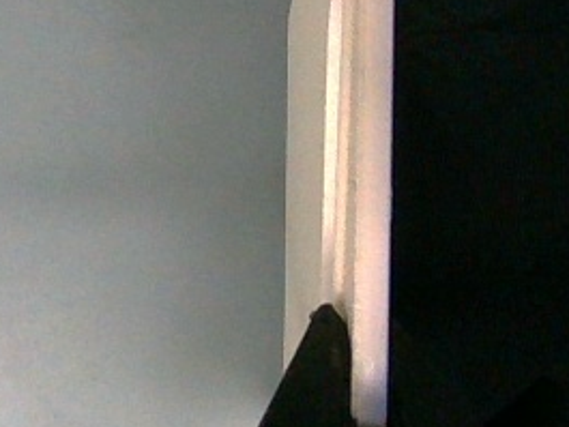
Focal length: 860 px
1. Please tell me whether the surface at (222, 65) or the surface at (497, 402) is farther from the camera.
The surface at (222, 65).
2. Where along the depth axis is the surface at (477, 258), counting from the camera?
27.5 cm.
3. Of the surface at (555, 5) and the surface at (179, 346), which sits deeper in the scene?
The surface at (179, 346).
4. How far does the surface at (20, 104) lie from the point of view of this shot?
34.3 cm.
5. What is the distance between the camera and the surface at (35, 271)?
33.9 cm.
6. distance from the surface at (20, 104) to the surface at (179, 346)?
11.7 cm.
